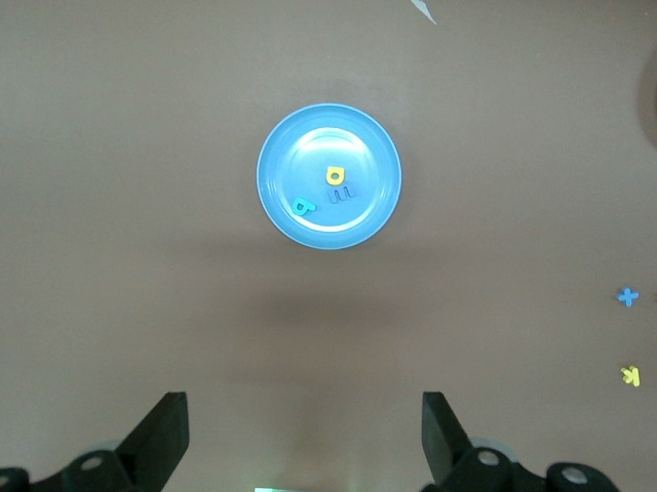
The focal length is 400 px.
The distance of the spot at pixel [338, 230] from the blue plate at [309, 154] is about 11.4 centimeters.
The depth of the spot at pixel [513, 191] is 56.9 centimeters.
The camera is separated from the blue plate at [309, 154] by 55.4 centimeters.
